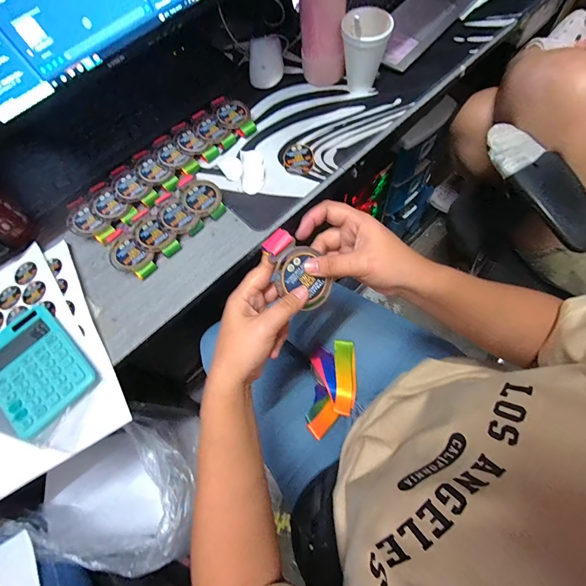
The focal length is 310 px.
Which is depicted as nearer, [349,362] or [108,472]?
[349,362]

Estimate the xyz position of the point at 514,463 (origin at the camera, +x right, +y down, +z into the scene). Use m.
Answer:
(0.163, 0.126, 0.222)

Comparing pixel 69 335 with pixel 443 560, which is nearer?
pixel 443 560

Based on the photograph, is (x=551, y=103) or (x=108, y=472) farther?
(x=108, y=472)

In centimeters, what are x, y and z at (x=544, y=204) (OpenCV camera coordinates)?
(37.7, -13.3, 46.0)

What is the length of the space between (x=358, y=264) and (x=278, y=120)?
0.392 meters

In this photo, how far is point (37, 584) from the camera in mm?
467

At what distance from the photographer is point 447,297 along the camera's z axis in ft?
1.031

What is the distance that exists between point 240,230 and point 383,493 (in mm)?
378

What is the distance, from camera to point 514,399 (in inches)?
9.97

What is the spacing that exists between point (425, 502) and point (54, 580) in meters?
0.595

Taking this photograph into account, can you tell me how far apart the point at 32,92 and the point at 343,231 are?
20.72 inches

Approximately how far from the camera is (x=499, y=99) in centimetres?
62.8

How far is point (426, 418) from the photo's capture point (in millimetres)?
335

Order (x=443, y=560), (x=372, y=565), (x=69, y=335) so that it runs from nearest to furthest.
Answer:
(x=443, y=560)
(x=372, y=565)
(x=69, y=335)

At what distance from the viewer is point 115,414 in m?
0.388

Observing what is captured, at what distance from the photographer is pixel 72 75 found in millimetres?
504

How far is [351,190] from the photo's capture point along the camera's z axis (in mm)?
706

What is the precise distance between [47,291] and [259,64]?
51.8 cm

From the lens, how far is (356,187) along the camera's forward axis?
710mm

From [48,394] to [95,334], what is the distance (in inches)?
3.33

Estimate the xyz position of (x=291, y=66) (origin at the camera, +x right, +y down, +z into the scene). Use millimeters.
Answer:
(-3, -430, 606)

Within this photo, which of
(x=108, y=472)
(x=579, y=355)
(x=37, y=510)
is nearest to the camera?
(x=579, y=355)
